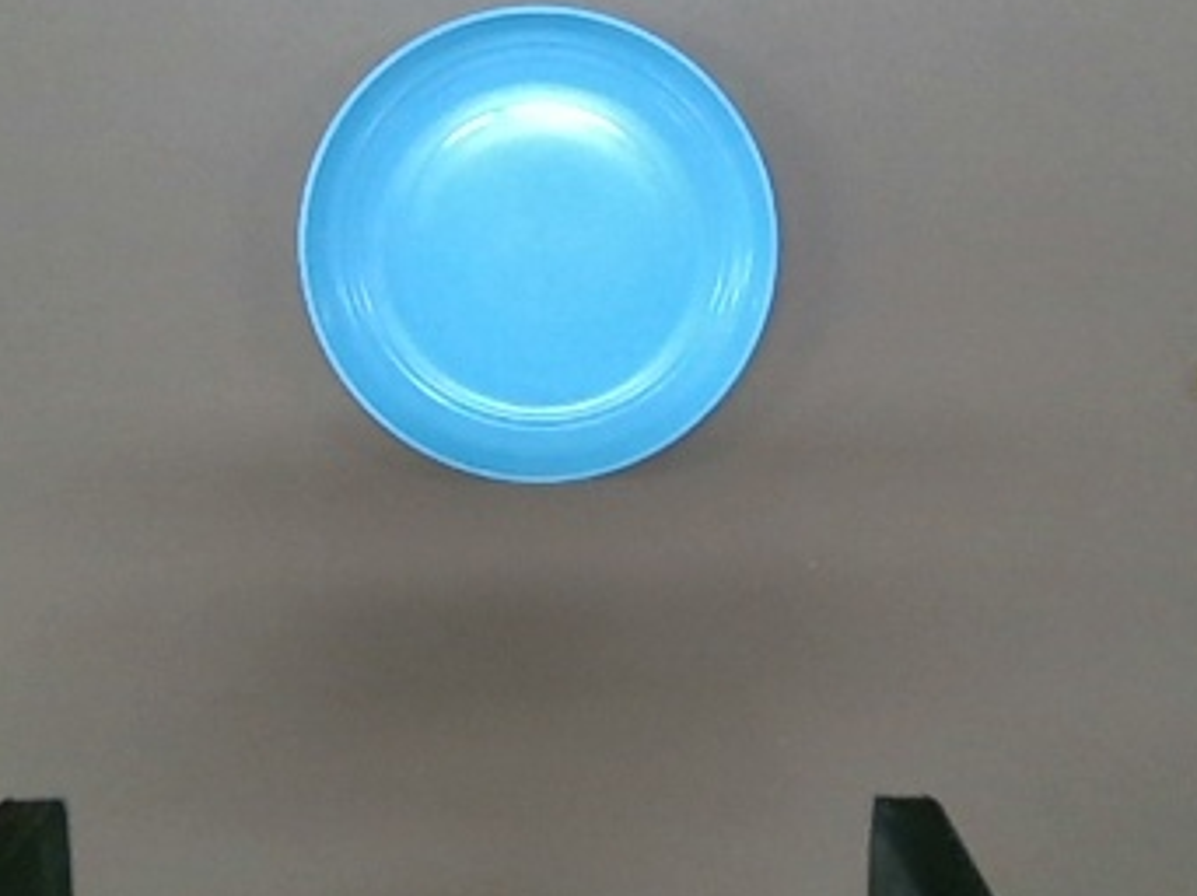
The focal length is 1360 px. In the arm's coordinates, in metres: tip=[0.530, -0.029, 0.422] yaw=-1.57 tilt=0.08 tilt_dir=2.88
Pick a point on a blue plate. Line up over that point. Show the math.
Blue plate: pixel (537, 204)
Spot straight below the gripper: (557, 298)
Error right in the picture ~ -0.008 m
Error up in the picture ~ 0.040 m
Picture right, in the arm's axes = (cos(yaw), sin(yaw)) = (cos(-1.57), sin(-1.57)) = (0.001, -1.000)
Picture up, in the arm's axes = (-sin(yaw), cos(yaw)) = (1.000, 0.001)
Move = error right * picture right + error up * picture up = -0.008 * (0.001, -1.000) + 0.040 * (1.000, 0.001) = (0.040, 0.008) m
Target = tip + move = (0.530, -0.029) + (0.040, 0.008) = (0.570, -0.021) m
Length of the move = sqrt(0.040**2 + 0.008**2) = 0.041 m
Lined up to begin with (within 0.02 m)? 0.041 >= 0.02, so no
